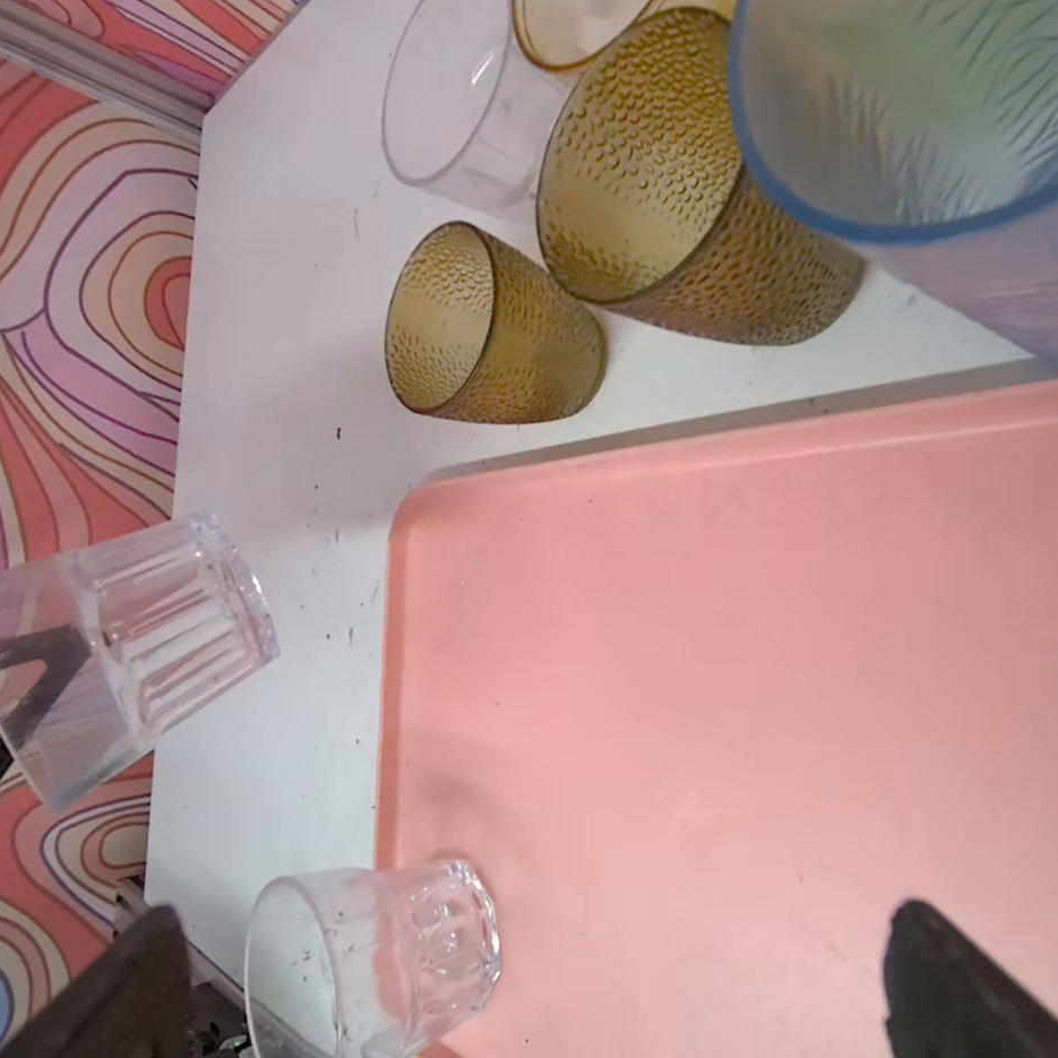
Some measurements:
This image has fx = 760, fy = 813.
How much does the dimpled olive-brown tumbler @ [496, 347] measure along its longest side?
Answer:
0.093 metres.
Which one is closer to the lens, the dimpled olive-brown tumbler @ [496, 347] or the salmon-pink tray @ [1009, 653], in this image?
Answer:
The salmon-pink tray.
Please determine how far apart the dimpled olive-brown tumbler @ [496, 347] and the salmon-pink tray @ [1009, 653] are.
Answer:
0.192 metres.
